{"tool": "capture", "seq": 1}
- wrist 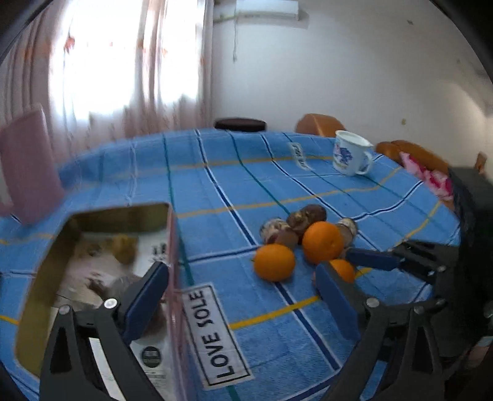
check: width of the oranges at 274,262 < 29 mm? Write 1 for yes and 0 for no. 0
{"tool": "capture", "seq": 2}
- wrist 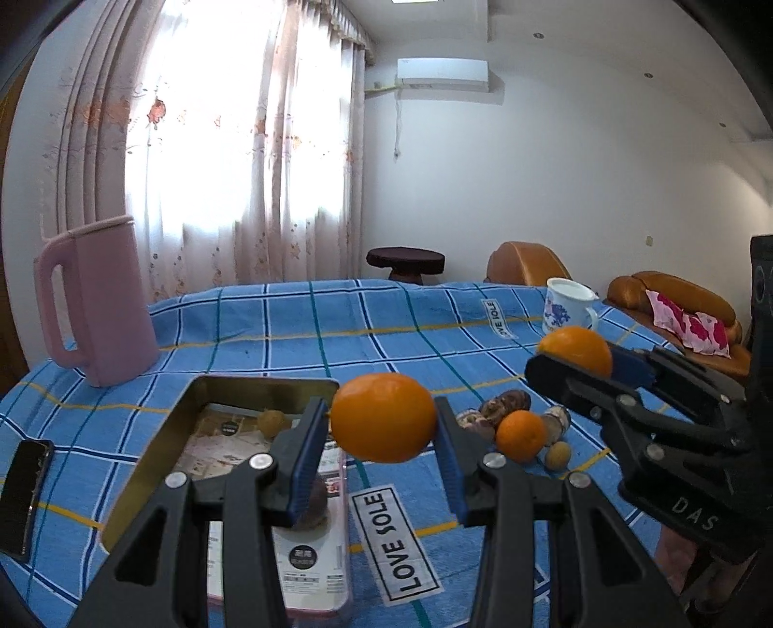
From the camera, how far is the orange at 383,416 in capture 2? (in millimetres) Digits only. 95
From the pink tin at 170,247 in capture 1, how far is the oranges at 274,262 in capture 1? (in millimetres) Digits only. 91
